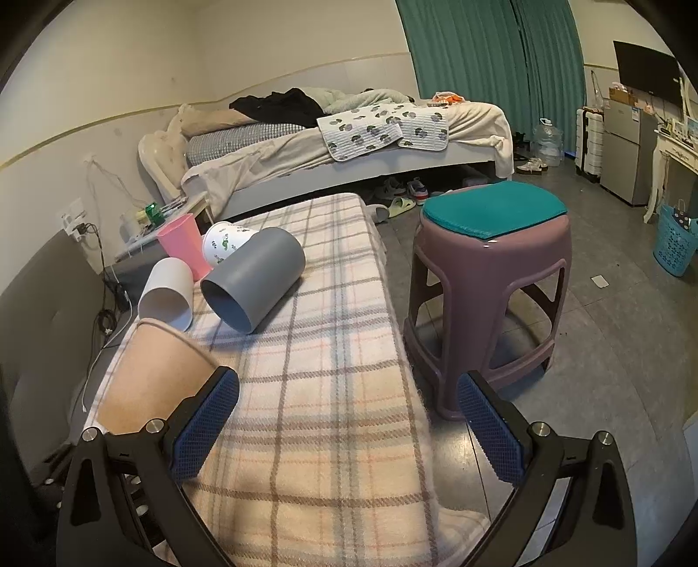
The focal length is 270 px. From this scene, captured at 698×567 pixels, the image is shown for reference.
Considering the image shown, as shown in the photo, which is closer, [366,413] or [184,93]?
[366,413]

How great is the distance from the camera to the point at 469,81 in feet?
6.863

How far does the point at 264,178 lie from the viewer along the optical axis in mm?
1323

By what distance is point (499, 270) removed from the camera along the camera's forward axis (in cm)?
37.7

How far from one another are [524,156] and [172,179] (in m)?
2.976

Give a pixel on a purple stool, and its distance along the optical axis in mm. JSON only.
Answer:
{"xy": [488, 279], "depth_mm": 389}

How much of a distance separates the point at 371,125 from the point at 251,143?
69.6cm

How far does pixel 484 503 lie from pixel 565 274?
21.39 inches

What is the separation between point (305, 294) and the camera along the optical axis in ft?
0.932

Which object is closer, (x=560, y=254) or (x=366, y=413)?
(x=366, y=413)

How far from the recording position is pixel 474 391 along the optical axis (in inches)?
3.49

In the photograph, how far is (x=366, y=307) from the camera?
24.8cm

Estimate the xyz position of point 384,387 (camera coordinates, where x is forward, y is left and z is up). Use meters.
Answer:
(0.181, -0.025, -0.066)

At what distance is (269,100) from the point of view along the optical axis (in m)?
1.337

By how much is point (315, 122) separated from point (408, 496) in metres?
1.670

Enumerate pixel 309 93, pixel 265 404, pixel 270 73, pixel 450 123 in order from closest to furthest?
pixel 265 404 < pixel 450 123 < pixel 309 93 < pixel 270 73

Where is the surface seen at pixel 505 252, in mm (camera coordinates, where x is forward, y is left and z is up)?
(362, -242, 63)

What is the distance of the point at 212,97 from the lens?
1.979 m
